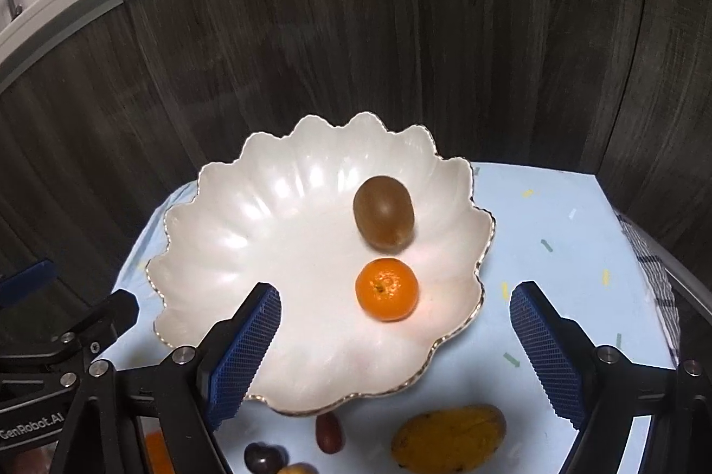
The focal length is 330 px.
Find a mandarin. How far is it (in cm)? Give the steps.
Pixel: (386, 289)
Edges: (355, 290), (419, 290)
Apparent size = 419 - 355 = 64 px
Actual size ≈ 4.8 cm
Depth = focal length · actual size / apparent size = 330 · 4.8 / 64 = 24.8 cm
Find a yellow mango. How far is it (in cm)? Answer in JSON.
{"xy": [448, 446], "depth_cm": 15.6}
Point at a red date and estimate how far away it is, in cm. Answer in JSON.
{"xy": [329, 433], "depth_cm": 18.1}
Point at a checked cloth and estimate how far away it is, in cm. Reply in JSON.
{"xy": [655, 286], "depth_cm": 23.6}
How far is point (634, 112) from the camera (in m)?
0.28
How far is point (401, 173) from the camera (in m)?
0.32
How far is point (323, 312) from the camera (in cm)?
25.8
